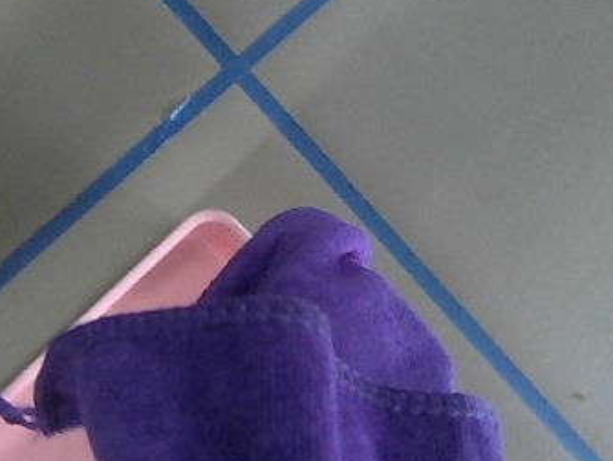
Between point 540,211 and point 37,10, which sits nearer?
point 37,10

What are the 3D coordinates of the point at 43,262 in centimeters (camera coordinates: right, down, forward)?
(-13.6, 1.7, 42.8)

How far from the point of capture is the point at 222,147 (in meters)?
0.45

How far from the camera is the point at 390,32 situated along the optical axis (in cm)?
46.5

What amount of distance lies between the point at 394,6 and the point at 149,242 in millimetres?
186

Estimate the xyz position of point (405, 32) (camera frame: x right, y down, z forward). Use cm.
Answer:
(5.4, -11.0, 46.7)

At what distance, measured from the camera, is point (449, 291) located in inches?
18.76

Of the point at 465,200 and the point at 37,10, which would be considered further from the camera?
the point at 465,200

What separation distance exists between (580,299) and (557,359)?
36 millimetres

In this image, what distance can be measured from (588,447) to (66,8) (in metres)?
0.37

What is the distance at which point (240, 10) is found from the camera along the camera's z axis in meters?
0.45

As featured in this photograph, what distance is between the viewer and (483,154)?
47.9 centimetres

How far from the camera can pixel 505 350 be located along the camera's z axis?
48.5 cm

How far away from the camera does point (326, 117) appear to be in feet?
1.50

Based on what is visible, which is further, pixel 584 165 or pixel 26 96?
pixel 584 165

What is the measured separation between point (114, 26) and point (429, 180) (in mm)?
190

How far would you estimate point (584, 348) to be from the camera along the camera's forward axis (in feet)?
1.62

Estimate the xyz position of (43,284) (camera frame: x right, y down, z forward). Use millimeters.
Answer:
(-136, 28, 429)

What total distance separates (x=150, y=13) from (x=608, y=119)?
264 millimetres

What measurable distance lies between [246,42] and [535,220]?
0.19 meters

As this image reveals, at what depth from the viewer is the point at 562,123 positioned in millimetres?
488
